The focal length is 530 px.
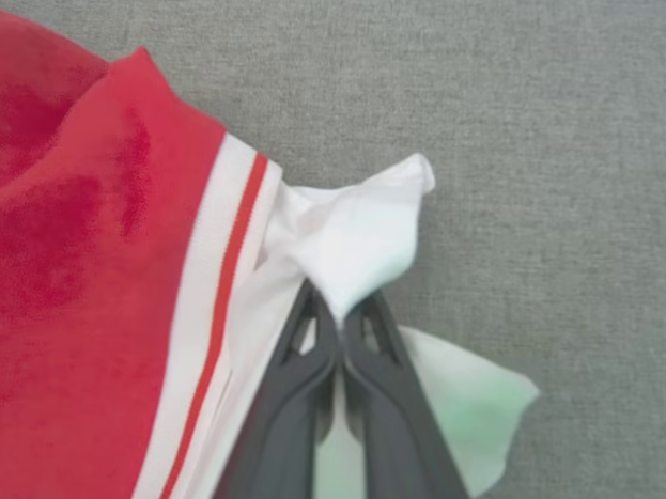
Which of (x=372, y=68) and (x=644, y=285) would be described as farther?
(x=372, y=68)

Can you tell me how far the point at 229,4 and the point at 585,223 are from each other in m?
0.151

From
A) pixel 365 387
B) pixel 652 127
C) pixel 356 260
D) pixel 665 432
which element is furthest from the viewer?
pixel 652 127

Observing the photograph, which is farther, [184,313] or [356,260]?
[184,313]

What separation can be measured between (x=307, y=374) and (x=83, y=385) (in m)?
0.108

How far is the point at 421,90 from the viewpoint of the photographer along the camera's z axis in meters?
0.185

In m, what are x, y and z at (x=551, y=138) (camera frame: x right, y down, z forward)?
(0.075, -0.038, 0.179)

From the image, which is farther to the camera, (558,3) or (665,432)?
(558,3)

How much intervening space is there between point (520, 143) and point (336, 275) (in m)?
0.111

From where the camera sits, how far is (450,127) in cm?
18.1

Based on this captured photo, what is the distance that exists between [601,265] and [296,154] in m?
0.106

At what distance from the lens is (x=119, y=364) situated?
15.8cm

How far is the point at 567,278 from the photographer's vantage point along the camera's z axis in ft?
0.539

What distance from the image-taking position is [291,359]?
0.083 meters

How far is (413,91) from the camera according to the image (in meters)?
0.186

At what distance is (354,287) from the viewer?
0.095 m

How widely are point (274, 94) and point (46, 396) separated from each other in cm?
12.3

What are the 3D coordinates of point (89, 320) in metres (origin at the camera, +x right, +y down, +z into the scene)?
(-0.074, 0.022, 0.159)

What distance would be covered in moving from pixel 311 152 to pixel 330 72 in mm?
32

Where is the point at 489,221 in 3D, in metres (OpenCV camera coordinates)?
(0.051, -0.009, 0.171)

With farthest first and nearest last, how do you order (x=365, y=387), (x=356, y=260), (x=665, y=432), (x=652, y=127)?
1. (x=652, y=127)
2. (x=665, y=432)
3. (x=356, y=260)
4. (x=365, y=387)

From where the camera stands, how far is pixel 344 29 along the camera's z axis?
194 mm

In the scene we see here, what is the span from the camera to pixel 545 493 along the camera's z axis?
0.147 meters
